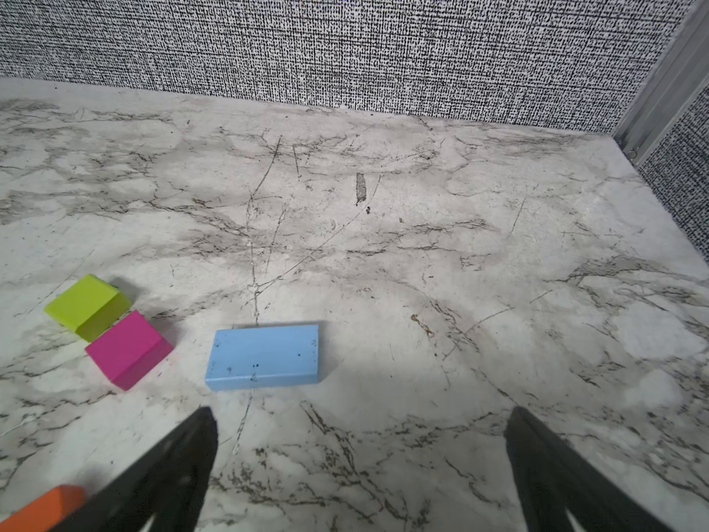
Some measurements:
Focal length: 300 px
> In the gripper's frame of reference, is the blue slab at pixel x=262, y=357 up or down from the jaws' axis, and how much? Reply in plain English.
In the gripper frame, the vertical correction needed to align with the blue slab at pixel x=262, y=357 is 34 mm down.
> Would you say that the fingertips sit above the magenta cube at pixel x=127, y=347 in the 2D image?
No.
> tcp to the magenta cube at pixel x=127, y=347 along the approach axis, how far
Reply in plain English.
The along-axis distance from the fingertips to the magenta cube at pixel x=127, y=347 works out to 68 mm.
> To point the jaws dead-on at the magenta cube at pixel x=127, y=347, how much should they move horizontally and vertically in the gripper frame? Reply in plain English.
Aligning the claw with the magenta cube at pixel x=127, y=347 in the end effector's frame takes 131 mm left and 31 mm down.
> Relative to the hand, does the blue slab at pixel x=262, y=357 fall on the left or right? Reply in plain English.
Relative to my fingers, the blue slab at pixel x=262, y=357 is on my left.
